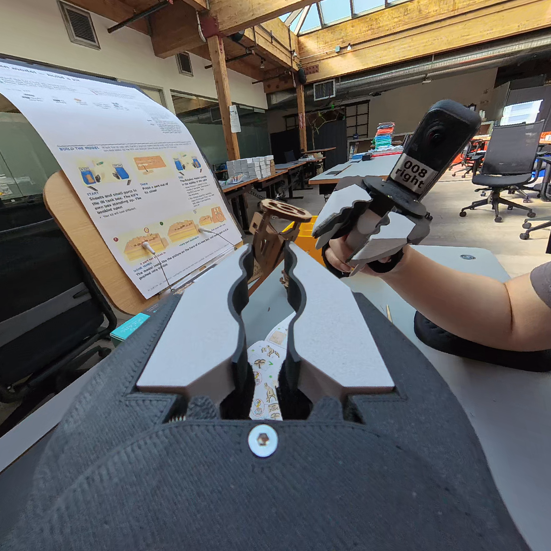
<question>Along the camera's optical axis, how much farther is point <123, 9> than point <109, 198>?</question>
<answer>approximately 335.3 centimetres</answer>
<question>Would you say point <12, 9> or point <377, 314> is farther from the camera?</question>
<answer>point <12, 9></answer>
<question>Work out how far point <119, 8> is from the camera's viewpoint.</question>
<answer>approximately 367.0 centimetres</answer>
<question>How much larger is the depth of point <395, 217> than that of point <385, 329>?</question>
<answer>approximately 14.2 centimetres</answer>
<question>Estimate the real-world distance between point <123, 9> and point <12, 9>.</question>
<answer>approximately 167.8 centimetres</answer>
